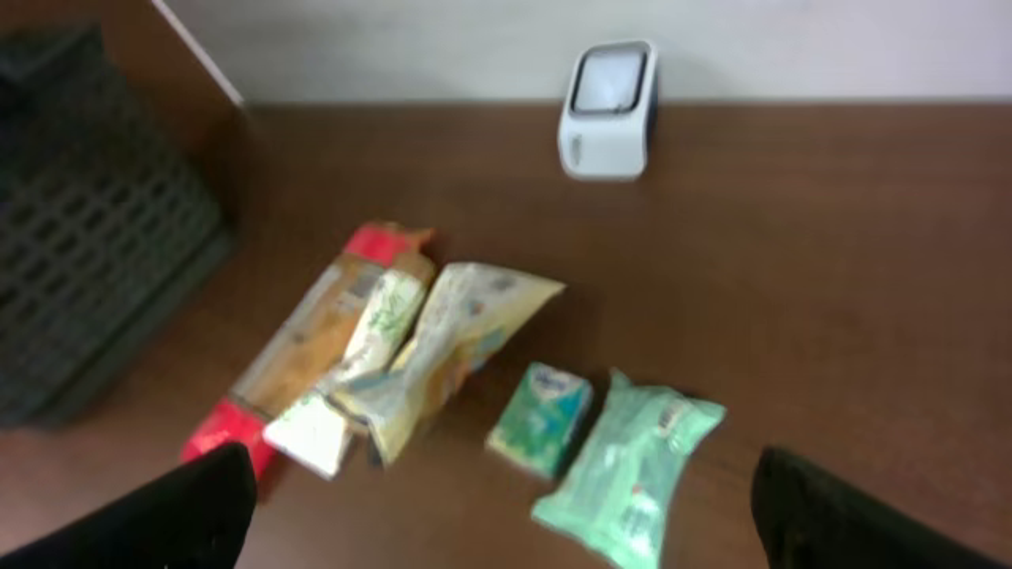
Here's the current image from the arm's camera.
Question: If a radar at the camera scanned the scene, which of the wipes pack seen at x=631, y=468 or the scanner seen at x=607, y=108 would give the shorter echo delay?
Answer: The wipes pack.

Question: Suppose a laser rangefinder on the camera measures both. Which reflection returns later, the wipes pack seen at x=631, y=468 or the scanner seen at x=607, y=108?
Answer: The scanner.

